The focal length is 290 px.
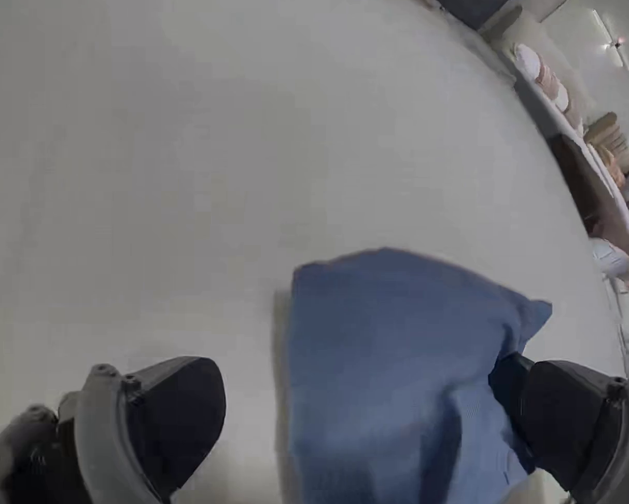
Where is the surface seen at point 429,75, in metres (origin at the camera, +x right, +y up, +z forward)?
(0.171, 0.279, 0.381)

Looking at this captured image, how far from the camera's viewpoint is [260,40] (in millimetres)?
228

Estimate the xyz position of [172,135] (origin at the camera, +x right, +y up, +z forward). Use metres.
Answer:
(-0.087, 0.066, 0.157)

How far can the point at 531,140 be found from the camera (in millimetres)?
556

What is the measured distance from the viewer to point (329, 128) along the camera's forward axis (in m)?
0.219

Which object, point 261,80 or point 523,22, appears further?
point 523,22

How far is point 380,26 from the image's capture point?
386 mm

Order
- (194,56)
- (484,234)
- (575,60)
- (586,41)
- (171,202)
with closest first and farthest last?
(171,202) < (194,56) < (484,234) < (586,41) < (575,60)

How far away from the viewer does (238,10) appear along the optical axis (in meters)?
0.235

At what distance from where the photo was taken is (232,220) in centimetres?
15.5

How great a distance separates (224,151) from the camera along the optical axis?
6.65 inches

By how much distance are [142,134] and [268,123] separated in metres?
0.086

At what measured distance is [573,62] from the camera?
73.43 inches

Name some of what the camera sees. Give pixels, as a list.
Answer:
- blue T-shirt (390, 364)

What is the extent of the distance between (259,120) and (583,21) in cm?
364.3

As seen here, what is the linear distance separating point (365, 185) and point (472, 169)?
18.4 cm

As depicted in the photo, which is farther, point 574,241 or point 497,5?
point 497,5

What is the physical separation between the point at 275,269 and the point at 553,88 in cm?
313.7
